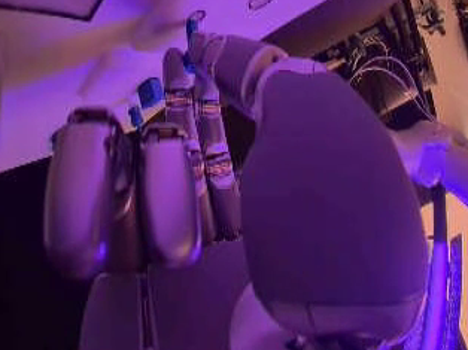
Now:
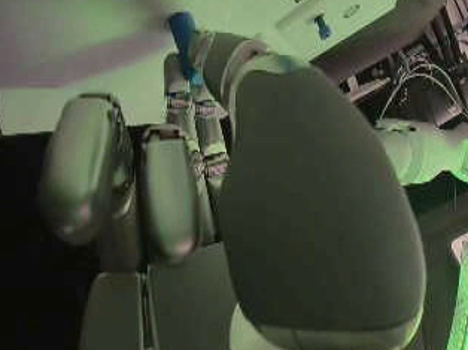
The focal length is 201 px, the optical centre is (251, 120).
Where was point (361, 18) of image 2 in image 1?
[289, 6]
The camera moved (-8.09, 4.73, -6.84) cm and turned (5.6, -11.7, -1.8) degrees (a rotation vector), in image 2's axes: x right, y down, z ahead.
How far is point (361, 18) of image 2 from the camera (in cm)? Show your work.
Match in image 1: (289, 6)
Lens distortion: too large to triangulate
Depth ≈ 25.4 cm
